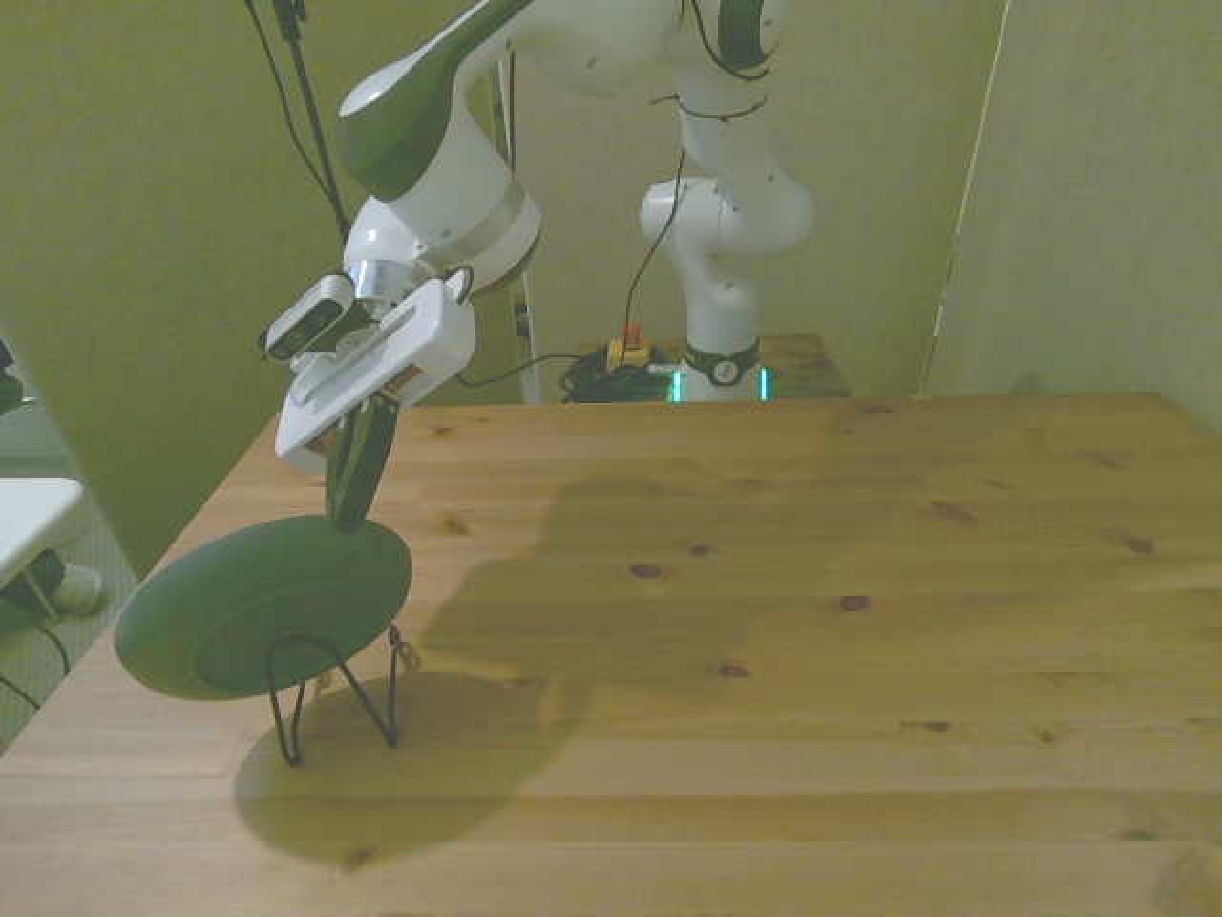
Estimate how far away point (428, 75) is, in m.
0.520
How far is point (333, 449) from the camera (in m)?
0.528
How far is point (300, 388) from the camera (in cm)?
60.3
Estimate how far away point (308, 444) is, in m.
0.576
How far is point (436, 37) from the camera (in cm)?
56.1
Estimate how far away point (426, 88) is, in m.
0.515
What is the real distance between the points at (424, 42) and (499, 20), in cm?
5.9
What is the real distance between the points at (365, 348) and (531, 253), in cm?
15.7
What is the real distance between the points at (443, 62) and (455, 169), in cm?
7.4
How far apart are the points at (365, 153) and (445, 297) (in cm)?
11.5
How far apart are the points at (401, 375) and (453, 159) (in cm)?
16.2
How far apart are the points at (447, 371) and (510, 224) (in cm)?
14.8
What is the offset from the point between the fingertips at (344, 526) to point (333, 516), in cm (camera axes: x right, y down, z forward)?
-0.4, -0.7, -0.8
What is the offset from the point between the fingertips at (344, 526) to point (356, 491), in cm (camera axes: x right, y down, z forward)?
0.6, -2.2, 0.5
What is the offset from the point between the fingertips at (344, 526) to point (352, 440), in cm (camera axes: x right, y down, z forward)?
-0.4, -5.7, 2.6
